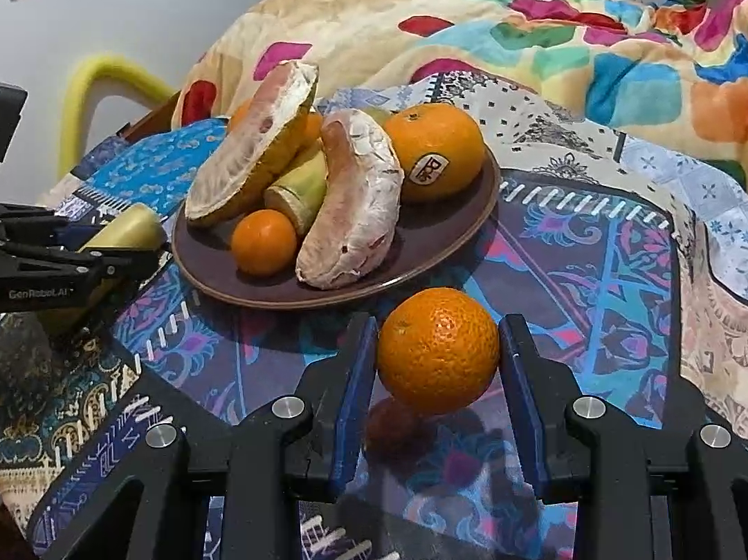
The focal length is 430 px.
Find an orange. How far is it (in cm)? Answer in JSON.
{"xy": [439, 341], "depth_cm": 10.6}
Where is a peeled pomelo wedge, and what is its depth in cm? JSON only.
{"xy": [251, 157], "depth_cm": 20.9}
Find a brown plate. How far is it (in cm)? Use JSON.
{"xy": [432, 231], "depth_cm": 21.8}
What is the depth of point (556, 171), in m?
0.25
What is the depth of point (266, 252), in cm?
19.0
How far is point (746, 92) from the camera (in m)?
0.40
